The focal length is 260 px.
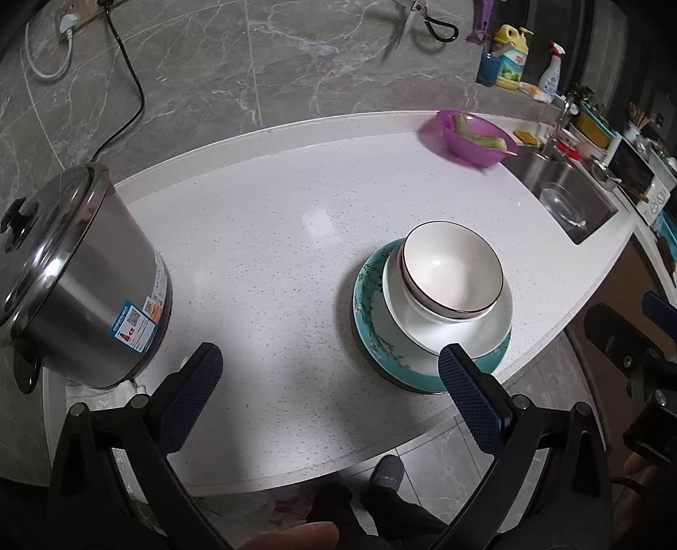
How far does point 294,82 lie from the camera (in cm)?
42.1

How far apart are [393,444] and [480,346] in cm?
14.5

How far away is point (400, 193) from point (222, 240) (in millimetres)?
336

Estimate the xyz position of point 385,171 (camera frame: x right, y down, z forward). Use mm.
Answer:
(110, -224, 507)

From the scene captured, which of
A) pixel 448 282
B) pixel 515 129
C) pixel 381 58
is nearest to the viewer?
pixel 448 282

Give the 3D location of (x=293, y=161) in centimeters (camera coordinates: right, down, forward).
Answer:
(-8.7, -25.2, 52.1)

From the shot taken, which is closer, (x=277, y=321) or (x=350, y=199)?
(x=277, y=321)

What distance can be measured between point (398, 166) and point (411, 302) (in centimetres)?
38.7

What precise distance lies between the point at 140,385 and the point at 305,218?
371 millimetres

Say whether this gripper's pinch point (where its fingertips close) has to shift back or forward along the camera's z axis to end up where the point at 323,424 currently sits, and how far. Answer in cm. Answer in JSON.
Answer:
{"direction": "forward", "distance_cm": 13.0}

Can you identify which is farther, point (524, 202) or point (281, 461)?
point (524, 202)

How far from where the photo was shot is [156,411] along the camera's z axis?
6.2 centimetres

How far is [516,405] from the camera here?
0.207 feet

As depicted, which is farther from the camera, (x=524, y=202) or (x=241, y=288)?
(x=524, y=202)

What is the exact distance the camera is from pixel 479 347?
230mm

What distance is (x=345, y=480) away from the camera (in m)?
0.905

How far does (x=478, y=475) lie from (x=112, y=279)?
1.506m

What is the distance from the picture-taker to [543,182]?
853mm

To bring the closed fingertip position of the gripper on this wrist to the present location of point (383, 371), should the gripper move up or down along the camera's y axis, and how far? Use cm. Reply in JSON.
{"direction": "down", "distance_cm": 6.5}

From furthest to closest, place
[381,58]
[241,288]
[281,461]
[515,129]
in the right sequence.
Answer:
1. [515,129]
2. [381,58]
3. [241,288]
4. [281,461]

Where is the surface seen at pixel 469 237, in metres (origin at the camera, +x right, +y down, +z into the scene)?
(0.166, -0.049, 0.282)

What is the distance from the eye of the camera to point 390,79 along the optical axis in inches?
18.79

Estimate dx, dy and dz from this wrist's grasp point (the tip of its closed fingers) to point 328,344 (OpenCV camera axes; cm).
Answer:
(-0.6, 4.7, 18.3)

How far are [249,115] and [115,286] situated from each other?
0.432 meters

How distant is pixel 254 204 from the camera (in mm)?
446

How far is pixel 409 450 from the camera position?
37.79 inches

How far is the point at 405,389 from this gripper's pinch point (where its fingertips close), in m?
0.181
